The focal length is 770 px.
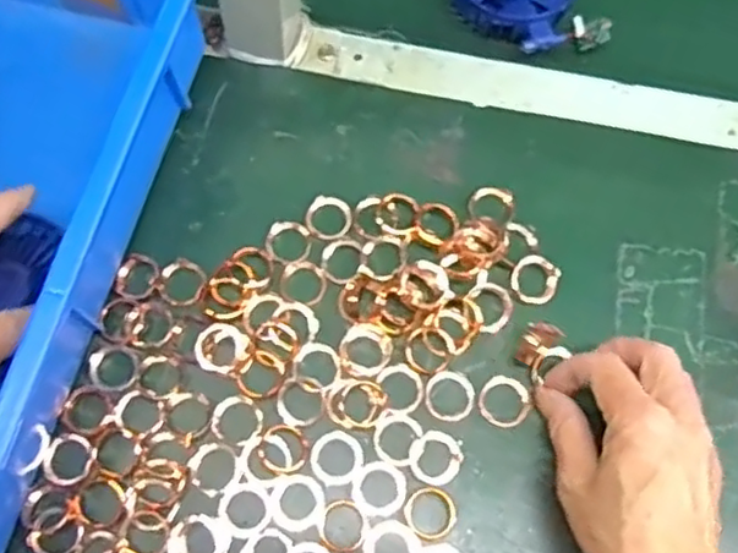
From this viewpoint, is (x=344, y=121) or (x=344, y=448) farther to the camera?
(x=344, y=121)

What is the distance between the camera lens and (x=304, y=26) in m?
0.513

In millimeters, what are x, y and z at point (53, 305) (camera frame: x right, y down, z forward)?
(-154, 14, 366)

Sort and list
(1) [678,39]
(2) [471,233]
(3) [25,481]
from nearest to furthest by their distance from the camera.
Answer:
1. (3) [25,481]
2. (2) [471,233]
3. (1) [678,39]

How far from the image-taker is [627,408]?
0.377 meters

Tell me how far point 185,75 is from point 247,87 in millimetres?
41

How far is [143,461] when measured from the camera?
0.418 meters

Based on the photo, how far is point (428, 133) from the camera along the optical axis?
49.4cm

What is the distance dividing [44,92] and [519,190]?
0.310 metres

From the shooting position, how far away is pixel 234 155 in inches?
19.19

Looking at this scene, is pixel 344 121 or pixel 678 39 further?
pixel 678 39

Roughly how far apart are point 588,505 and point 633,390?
6.0 cm

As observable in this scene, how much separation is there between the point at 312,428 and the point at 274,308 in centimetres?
7.3

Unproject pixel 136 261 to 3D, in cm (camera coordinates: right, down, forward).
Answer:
(-14.1, -0.9, 45.8)

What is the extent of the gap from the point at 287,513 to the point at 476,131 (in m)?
0.262

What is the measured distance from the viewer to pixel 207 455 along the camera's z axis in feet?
1.379

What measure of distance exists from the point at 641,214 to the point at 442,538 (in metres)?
0.230

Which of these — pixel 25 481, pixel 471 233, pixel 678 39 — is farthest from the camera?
pixel 678 39

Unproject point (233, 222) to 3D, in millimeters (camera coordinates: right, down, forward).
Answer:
(-86, -34, 475)

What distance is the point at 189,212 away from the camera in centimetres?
47.3

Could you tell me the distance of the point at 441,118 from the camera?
498 mm

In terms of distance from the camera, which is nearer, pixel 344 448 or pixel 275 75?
pixel 344 448

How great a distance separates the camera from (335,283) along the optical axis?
455 millimetres
